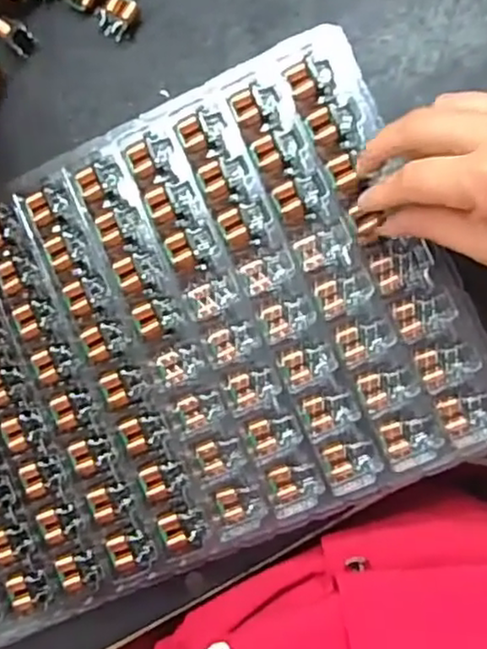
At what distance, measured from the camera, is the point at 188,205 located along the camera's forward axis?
0.357 meters

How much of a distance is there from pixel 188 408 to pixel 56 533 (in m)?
0.102

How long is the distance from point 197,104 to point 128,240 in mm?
84

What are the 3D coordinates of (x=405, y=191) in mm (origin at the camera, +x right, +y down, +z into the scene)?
(70, -59, 302)

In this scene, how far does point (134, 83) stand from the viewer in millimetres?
391

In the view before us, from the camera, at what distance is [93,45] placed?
39.4cm

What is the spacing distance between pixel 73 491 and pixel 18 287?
0.120 meters

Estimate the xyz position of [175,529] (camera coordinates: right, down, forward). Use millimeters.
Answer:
(-39, 111, 347)

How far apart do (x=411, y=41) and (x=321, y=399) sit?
0.208m

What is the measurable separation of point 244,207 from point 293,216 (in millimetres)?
27

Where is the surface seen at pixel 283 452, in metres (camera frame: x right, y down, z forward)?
(0.019, 0.071, 0.358)

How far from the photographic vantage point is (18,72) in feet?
1.288

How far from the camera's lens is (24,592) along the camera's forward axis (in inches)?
13.89

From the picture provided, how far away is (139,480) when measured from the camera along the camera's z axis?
35.0 cm

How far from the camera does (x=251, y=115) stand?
1.175ft

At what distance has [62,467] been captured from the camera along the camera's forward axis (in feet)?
1.164

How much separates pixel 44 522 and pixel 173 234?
0.176 metres

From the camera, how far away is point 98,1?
1.261 feet
